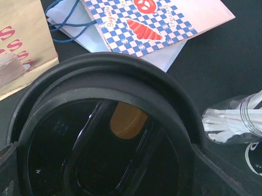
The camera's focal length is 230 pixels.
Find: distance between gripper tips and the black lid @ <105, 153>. It measures 0.4cm.
